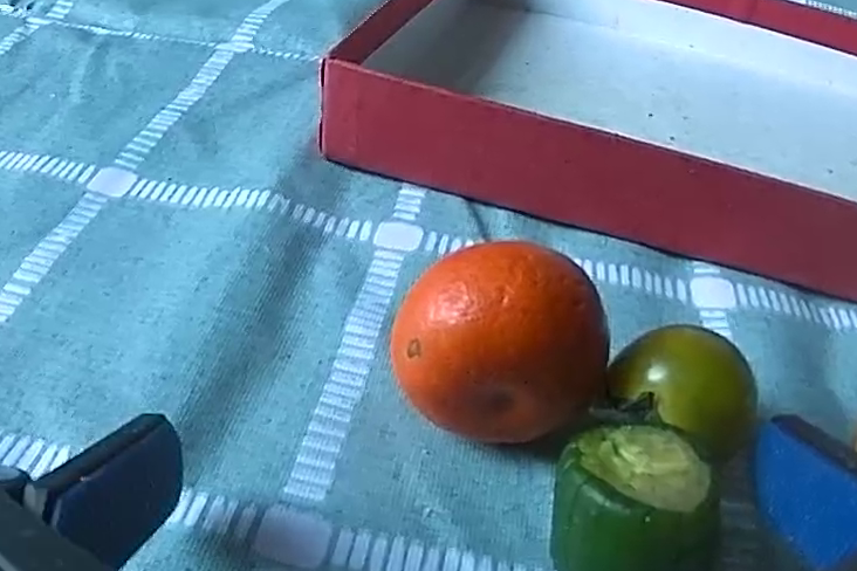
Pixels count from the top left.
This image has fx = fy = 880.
Going by the photo, to move the shallow red box at <694, 116> to where the orange at <499, 334> is, would you go right or left?
Answer:
left
Which way, left or right, should the orange at <499, 334> be dragged across the image to reach the green tomato at <701, 386>?
Answer:
right
Considering the gripper fingers open to 11 cm, is the orange at <499, 334> too wide to fit between them? (yes/no)
Answer:
no
Which way, up or down in the image, would the orange at <499, 334> have to slide to end up at the shallow red box at <694, 116>?
Answer:
up
Quick one: is the green tomato at <701, 386> closer to the lens than the shallow red box at <694, 116>, or farther?
Answer:
closer
to bring the orange at <499, 334> to the shallow red box at <694, 116>, closer to camera or farther from camera?
Answer:
farther
Down or up in the picture: which way must the green tomato at <701, 386> go to end up at the shallow red box at <694, 116>?
Answer:
up
